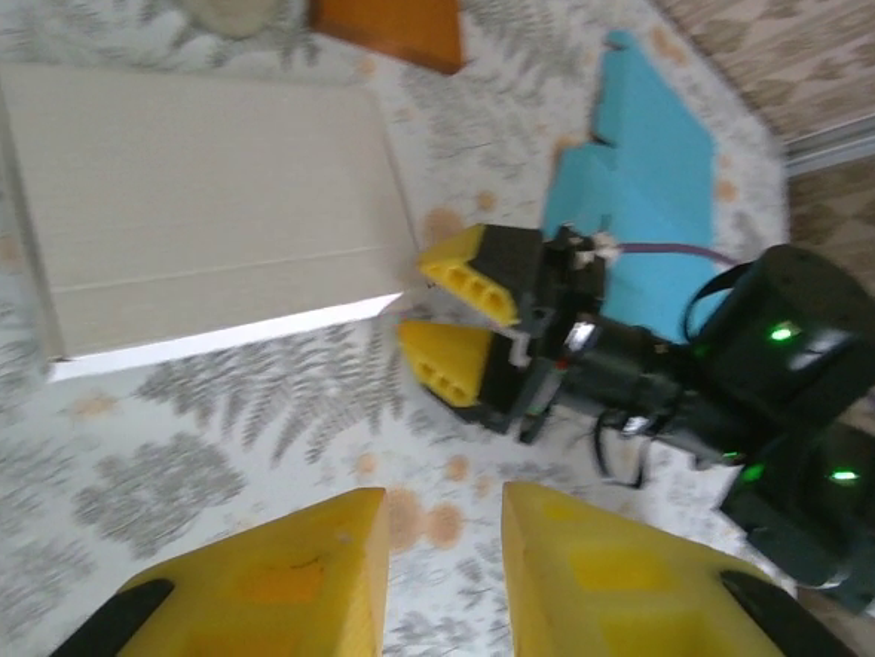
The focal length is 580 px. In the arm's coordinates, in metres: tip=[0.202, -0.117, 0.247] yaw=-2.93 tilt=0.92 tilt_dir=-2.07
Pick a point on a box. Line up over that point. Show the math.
Box: at (201, 204)
Where the gripper would land: (121, 454)
Error right in the image ≈ 0.018 m
Error up in the image ≈ 0.119 m
Image right, in the arm's axes = (cos(yaw), sin(yaw)) = (cos(-2.93), sin(-2.93)) = (-0.978, -0.210)
Image up, in the arm's axes = (-sin(yaw), cos(yaw)) = (0.210, -0.978)
Move = error right × image right + error up × image up = 0.018 × (-0.978, -0.210) + 0.119 × (0.210, -0.978) = (0.007, -0.120) m
New position = tip + move = (0.202, -0.117) + (0.007, -0.120) = (0.209, -0.237) m
Length of the move = √(0.007² + (-0.120)²) = 0.120 m
Lined up before the move (within 0.02 m)? 0.120 ≥ 0.02, so no
